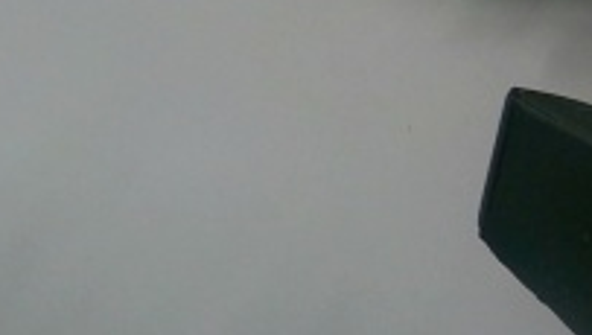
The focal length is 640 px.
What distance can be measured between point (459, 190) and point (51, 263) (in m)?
0.145

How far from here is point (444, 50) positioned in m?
0.308

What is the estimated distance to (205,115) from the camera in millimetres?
243

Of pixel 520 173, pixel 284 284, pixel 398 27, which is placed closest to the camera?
pixel 520 173

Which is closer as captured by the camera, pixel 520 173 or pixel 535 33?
pixel 520 173

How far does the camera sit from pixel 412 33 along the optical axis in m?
0.314

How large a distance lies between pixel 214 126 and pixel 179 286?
0.243 feet

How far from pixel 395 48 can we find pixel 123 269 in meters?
0.173

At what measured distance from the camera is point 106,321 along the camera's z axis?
172 millimetres

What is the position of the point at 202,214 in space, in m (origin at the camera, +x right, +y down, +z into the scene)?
(-0.031, 0.015, 0.207)

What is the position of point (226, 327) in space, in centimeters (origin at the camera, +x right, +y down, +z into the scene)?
(-2.0, 4.5, 18.0)

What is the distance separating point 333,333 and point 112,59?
0.144 metres

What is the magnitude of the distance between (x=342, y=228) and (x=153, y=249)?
6.4cm

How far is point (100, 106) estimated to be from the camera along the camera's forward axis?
23.4 cm

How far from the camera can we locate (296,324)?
0.611ft

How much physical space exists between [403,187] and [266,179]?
0.161 ft

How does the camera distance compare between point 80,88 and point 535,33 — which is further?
point 535,33

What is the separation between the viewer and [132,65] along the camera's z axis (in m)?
0.255

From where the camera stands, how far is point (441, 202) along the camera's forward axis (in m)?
0.236

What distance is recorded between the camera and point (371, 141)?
0.252 meters

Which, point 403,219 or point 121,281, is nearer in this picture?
point 121,281

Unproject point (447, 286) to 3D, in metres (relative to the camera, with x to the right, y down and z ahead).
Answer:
(0.045, 0.037, 0.209)

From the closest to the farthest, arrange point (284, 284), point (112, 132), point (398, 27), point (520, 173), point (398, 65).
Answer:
point (520, 173) < point (284, 284) < point (112, 132) < point (398, 65) < point (398, 27)
